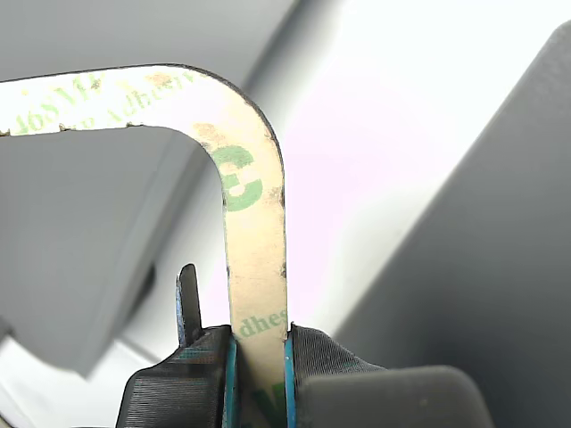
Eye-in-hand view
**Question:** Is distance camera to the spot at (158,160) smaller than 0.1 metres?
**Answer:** No

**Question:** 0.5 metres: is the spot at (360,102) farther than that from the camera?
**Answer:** No

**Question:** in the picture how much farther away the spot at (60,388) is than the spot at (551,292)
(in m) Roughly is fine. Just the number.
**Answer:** 0.07

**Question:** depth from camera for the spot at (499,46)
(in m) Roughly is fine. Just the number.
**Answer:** 0.21

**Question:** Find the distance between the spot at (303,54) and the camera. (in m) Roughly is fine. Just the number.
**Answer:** 0.22

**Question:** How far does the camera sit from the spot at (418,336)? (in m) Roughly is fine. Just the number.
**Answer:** 0.26

